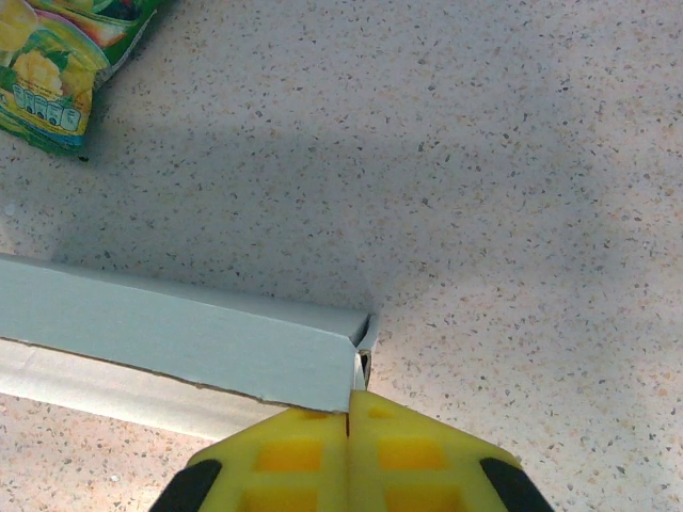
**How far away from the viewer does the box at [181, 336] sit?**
~9.9 centimeters

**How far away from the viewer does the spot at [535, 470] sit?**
~21.3 centimeters

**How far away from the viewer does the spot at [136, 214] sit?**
~24.9 centimeters

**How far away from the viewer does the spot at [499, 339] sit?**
~22.2 centimeters

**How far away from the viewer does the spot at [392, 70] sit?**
~24.5 centimeters

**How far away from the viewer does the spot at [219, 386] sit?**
~9.2 centimeters

